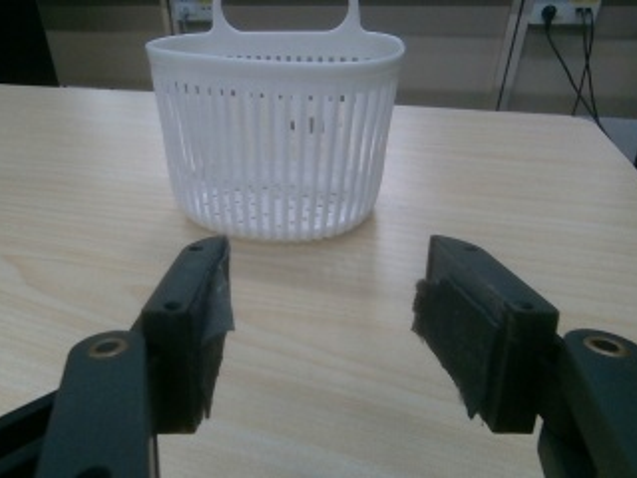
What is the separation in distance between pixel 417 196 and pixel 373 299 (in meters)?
0.113

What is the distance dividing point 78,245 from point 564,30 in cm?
151.9

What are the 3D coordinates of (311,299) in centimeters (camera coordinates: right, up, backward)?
(-0.4, -2.9, -20.5)

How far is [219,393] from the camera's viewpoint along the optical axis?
0.159 m

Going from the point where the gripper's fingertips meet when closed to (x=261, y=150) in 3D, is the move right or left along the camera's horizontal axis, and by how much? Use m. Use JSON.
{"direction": "left", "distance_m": 0.028}

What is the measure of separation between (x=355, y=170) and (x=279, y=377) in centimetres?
11.1

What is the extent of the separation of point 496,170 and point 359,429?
24.6cm

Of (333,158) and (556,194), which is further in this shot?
(556,194)

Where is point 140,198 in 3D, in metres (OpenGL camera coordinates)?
(-0.121, 0.028, -0.287)

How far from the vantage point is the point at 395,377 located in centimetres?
16.8

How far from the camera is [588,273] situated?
22.7cm

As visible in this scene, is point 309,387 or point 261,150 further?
point 261,150

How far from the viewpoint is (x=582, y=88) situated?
1.393 meters

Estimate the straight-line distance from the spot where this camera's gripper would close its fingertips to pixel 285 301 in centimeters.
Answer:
9.5

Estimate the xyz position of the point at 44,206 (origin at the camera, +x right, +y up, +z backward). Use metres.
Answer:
(-0.183, 0.022, -0.276)

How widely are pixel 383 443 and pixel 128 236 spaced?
0.182 metres

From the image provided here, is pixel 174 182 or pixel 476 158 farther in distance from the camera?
pixel 476 158

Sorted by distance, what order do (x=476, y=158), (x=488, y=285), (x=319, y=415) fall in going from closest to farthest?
(x=488, y=285) < (x=319, y=415) < (x=476, y=158)

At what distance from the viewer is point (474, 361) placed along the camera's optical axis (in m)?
0.076

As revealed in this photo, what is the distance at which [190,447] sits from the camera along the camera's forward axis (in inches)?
5.55

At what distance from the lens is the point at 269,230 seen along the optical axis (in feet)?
0.753

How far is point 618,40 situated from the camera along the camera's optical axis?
1.316m

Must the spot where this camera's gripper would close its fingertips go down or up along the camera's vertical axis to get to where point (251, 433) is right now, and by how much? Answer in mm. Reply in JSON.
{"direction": "down", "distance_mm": 60}

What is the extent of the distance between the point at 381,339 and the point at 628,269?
0.142 metres

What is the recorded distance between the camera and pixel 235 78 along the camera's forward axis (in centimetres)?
18.6

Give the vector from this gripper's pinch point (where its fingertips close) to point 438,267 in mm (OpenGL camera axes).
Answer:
(23, 1, 24)

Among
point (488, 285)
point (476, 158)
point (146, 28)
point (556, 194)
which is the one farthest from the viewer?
point (146, 28)
